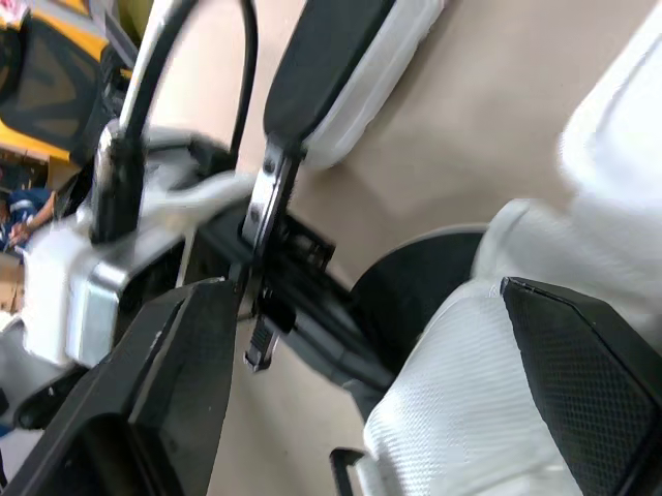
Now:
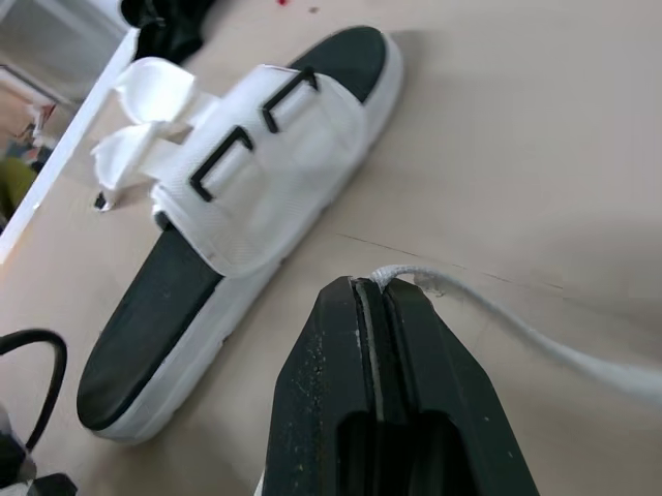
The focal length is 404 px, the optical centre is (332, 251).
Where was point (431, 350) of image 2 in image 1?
on the gripper
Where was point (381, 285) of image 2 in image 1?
on the gripper
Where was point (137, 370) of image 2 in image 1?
[332, 73]
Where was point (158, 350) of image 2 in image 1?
[357, 43]
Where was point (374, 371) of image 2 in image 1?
on the gripper
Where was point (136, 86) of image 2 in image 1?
out of view
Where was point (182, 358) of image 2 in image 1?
[385, 47]
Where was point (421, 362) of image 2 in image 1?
on the gripper
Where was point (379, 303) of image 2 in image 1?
on the gripper
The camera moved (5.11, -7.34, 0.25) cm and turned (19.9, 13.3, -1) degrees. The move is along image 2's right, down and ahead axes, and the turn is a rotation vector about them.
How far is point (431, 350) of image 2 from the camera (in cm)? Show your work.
Match in image 1: it moves with the camera, so can't triangulate
Depth ≈ 6.5 cm
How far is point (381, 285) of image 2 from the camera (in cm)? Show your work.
Match in image 1: it moves with the camera, so can't triangulate
Depth ≈ 8.5 cm
